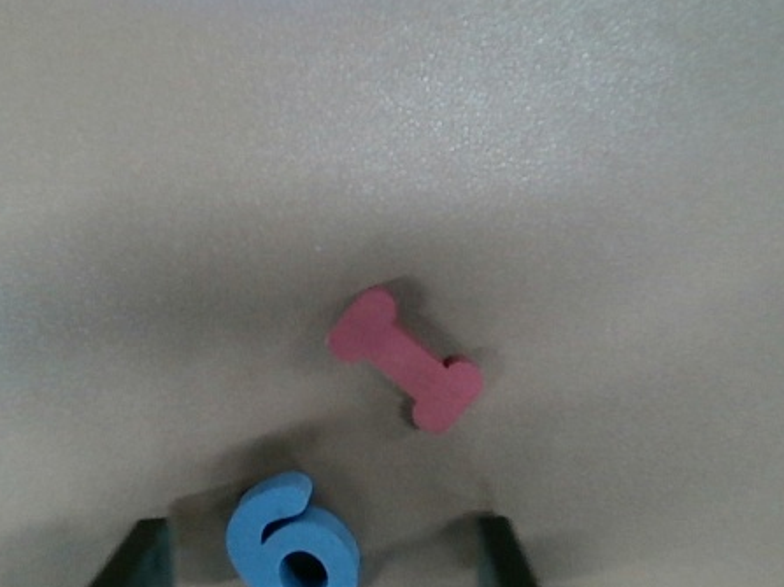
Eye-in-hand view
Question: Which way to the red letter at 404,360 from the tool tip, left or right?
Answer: right

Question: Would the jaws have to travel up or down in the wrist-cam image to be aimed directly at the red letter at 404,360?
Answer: up

